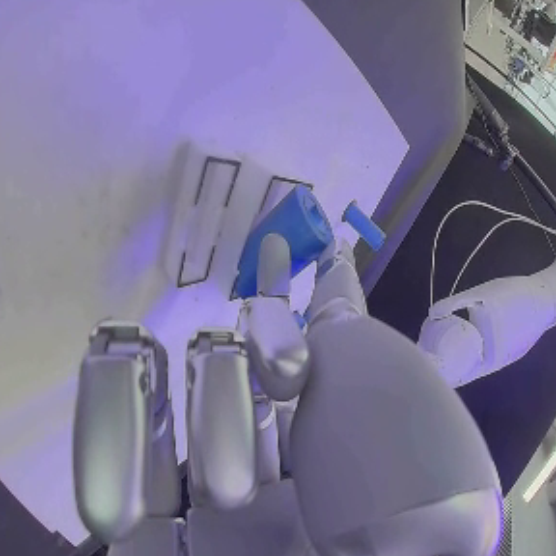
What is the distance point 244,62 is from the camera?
0.10 m

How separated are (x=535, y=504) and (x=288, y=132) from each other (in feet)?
9.60

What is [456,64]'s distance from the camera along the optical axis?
9.48 inches

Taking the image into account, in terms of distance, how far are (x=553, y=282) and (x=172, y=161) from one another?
1.746 feet

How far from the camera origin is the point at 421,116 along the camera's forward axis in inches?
10.24

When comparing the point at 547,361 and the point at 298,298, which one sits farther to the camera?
the point at 547,361

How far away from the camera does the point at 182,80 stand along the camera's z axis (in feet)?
0.28

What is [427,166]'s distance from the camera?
400 mm

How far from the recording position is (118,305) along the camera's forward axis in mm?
116

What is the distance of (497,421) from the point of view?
69.2 cm

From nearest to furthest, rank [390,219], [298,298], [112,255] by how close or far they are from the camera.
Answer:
[112,255], [298,298], [390,219]

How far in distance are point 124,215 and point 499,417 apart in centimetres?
115.8

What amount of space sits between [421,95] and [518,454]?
1.15m

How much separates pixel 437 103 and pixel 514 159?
1.468 feet

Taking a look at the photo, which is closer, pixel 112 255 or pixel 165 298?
pixel 112 255

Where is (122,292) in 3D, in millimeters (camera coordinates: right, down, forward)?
(-74, 4, 114)

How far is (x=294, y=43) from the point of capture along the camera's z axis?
0.11 metres

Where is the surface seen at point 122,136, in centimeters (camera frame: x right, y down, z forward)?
(-5.6, -4.1, 8.1)

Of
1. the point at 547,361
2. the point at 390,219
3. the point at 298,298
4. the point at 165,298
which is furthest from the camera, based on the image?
the point at 547,361

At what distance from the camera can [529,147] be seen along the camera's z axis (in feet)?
2.39

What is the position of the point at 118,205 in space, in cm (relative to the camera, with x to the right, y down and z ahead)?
(-6.3, -2.4, 9.3)

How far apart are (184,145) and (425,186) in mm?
516

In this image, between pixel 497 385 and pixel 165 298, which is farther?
pixel 497 385
